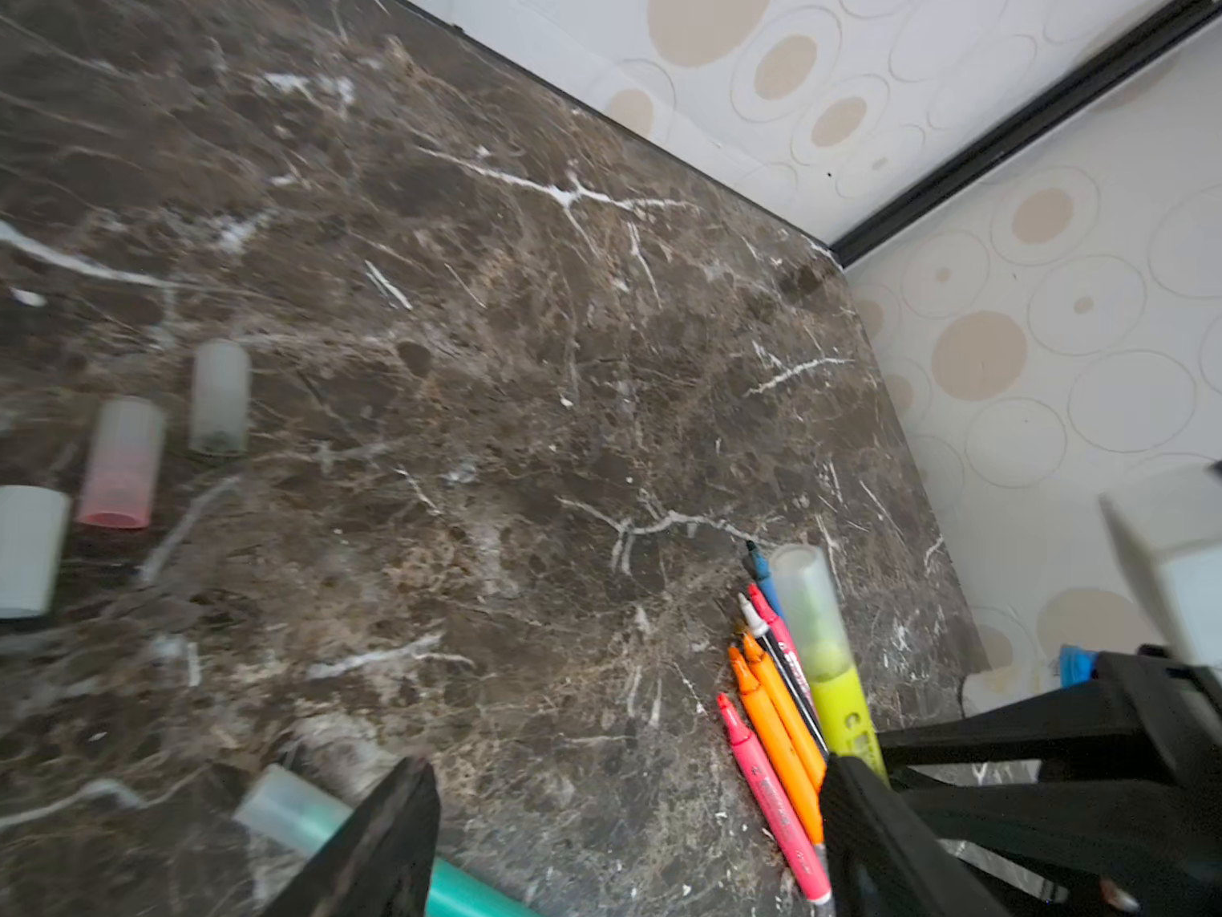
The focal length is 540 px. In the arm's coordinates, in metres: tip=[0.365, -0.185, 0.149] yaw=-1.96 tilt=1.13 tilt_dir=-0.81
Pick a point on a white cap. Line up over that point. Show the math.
White cap: pixel (24, 516)
Spot straight below the gripper: (373, 794)
Offset right in the picture ≈ -0.108 m
Offset up in the picture ≈ 0.061 m
Picture right, in the arm's axes = (cos(yaw), sin(yaw)) = (cos(-1.96), sin(-1.96)) = (-0.379, -0.925)
Picture up, in the arm's axes = (-sin(yaw), cos(yaw)) = (0.925, -0.379)
Move = offset right · picture right + offset up · picture up = -0.108 · (-0.379, -0.925) + 0.061 · (0.925, -0.379) = (0.097, 0.077) m
Goal = tip + move = (0.365, -0.185) + (0.097, 0.077) = (0.462, -0.108) m
Length of the move = √(0.097² + 0.077²) = 0.124 m
Lined up before the move (within 0.02 m)? 0.124 ≥ 0.02, so no
